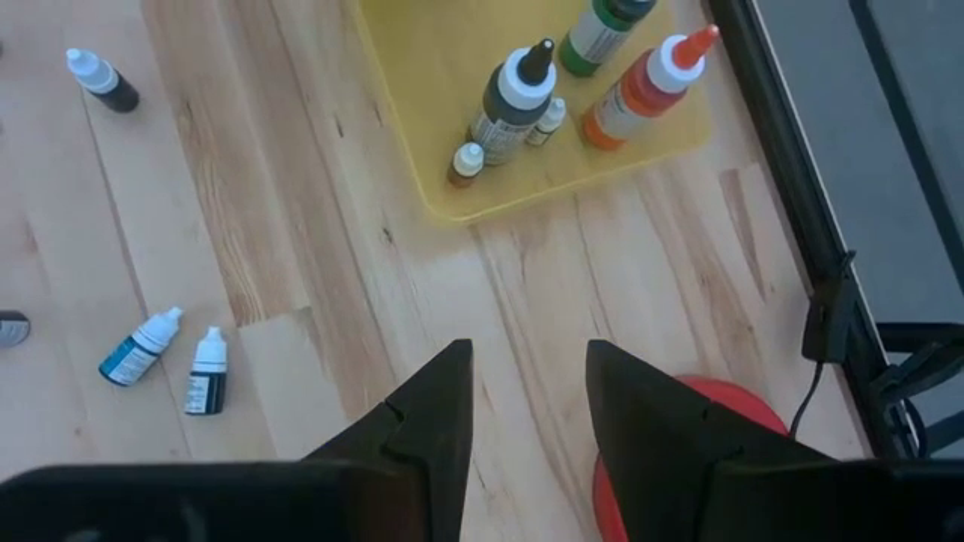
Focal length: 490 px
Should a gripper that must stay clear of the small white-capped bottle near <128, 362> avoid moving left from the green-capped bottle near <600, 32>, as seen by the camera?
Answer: yes
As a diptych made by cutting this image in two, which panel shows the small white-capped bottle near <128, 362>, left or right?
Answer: left
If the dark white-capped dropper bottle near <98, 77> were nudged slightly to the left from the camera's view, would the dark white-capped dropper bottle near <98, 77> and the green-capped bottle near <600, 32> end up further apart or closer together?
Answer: further apart
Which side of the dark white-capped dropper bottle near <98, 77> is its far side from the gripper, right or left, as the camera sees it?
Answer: left
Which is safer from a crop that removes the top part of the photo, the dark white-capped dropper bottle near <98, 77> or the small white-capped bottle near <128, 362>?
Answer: the small white-capped bottle
